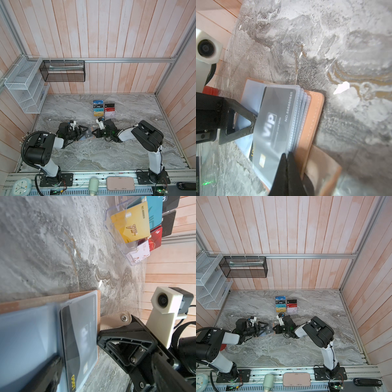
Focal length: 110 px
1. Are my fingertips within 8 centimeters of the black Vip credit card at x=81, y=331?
yes
